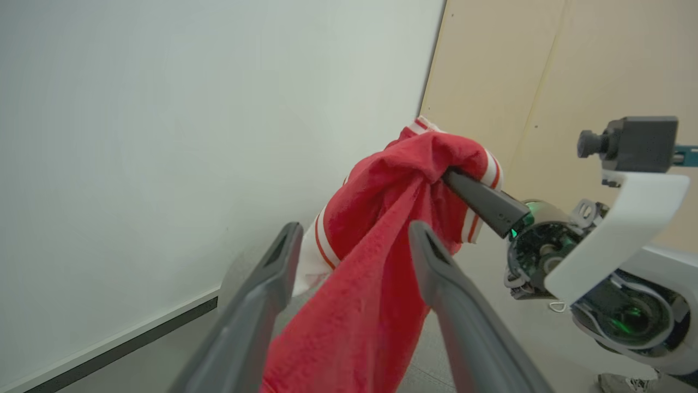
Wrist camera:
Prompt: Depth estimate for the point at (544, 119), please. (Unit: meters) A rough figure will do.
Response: 1.24 m

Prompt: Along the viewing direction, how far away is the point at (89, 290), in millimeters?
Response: 513 mm

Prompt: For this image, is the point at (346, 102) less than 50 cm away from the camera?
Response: nope

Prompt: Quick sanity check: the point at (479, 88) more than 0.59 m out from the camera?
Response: yep

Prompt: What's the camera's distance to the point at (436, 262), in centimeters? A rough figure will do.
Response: 8 cm

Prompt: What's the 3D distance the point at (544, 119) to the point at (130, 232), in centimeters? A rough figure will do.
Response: 162 cm

